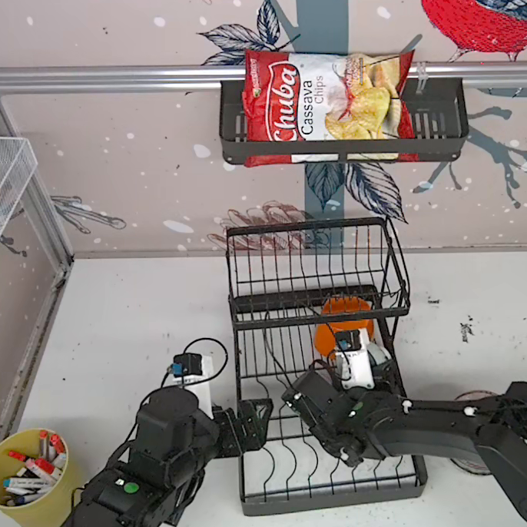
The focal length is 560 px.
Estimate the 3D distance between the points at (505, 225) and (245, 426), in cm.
78.7
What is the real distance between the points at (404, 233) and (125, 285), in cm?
61.9
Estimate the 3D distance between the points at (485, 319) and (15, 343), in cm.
95.3
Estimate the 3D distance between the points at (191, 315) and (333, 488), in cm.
46.9
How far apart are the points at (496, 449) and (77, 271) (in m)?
1.001
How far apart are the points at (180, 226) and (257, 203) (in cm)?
18.3
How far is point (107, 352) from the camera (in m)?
1.076
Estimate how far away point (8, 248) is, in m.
1.079
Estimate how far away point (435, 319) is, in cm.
112.0
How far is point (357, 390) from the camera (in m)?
0.833
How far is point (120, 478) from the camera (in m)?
0.613
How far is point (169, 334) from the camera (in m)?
1.095
